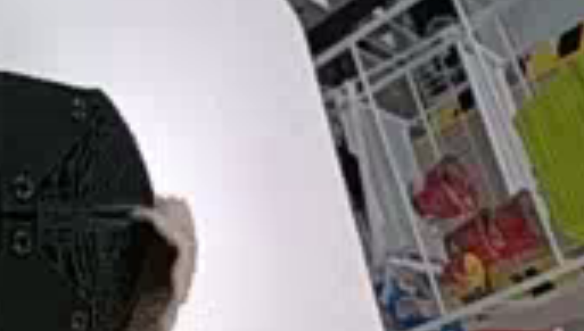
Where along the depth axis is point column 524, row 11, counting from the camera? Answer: ~190 cm
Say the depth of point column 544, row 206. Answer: ~141 cm
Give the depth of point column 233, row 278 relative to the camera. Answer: ~45 cm
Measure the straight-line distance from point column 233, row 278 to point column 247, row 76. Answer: ~17 cm
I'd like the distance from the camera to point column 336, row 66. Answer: ~220 cm
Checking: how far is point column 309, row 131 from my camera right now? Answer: ~58 cm
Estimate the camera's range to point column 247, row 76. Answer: ~56 cm
